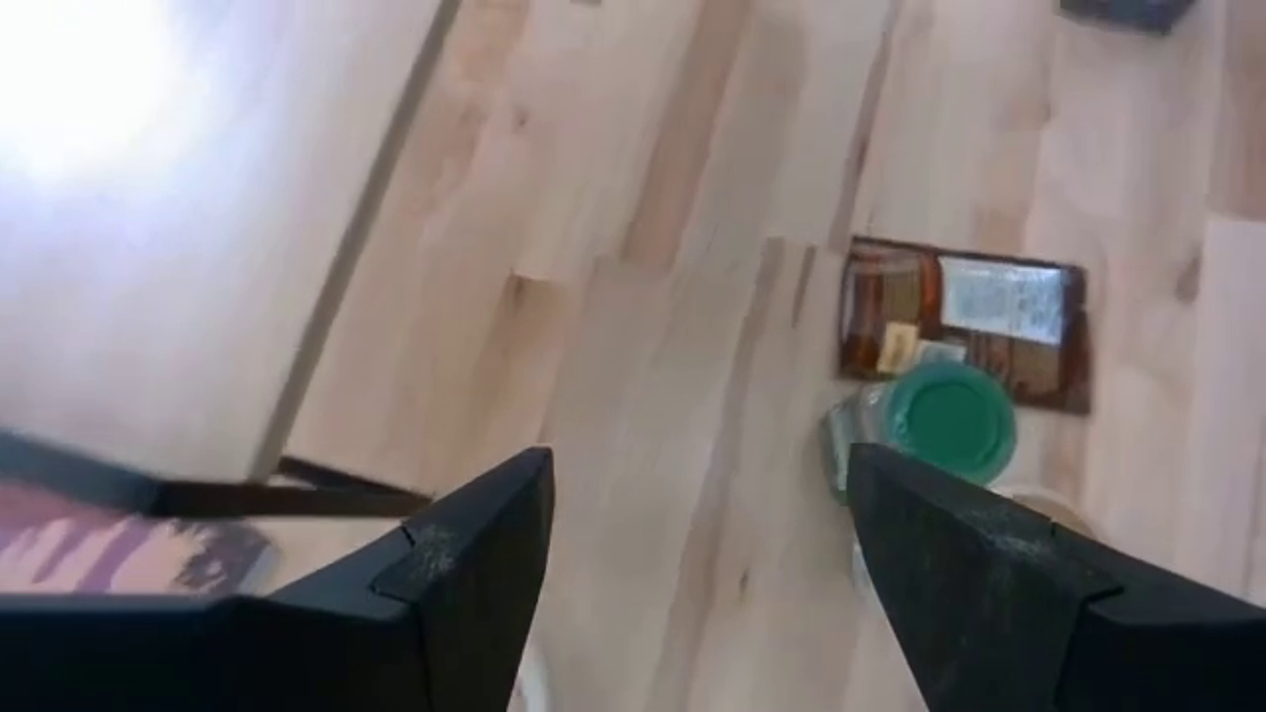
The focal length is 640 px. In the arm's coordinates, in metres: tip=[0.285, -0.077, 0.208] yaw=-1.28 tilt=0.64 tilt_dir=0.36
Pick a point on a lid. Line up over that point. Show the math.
Lid: at (946, 414)
Spot straight below the gripper: (683, 526)
Offset right in the picture ~ 0.089 m
Offset up in the picture ~ 0.032 m
Picture right, in the arm's axes = (cos(yaw), sin(yaw)) = (cos(-1.28), sin(-1.28)) = (0.287, -0.958)
Picture up, in the arm's axes = (-sin(yaw), cos(yaw)) = (0.958, 0.287)
Move = offset right * picture right + offset up * picture up = 0.089 * (0.287, -0.958) + 0.032 * (0.958, 0.287) = (0.056, -0.076) m
Goal = tip + move = (0.285, -0.077) + (0.056, -0.076) = (0.341, -0.153) m
Distance to move = sqrt(0.056**2 + (-0.076)**2) = 0.094 m
Lined up to begin with (within 0.02 m)? 0.094 >= 0.02, so no
